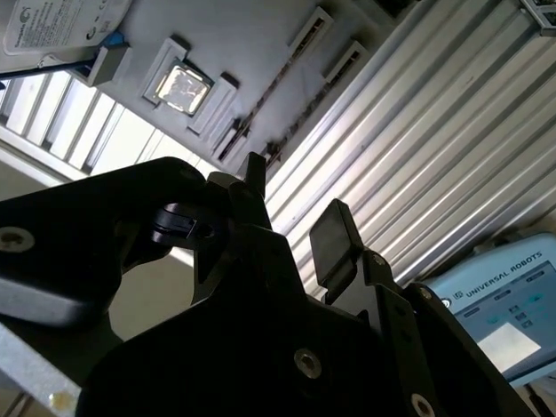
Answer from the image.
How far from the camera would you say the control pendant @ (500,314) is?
Around 38.2 cm.

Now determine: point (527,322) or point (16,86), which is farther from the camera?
That's point (527,322).

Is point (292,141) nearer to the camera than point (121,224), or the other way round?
Point (121,224) is nearer the lens.

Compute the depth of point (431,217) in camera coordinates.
The camera is 35.9 cm from point (431,217).

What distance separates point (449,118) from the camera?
Its depth is about 31.0 cm.

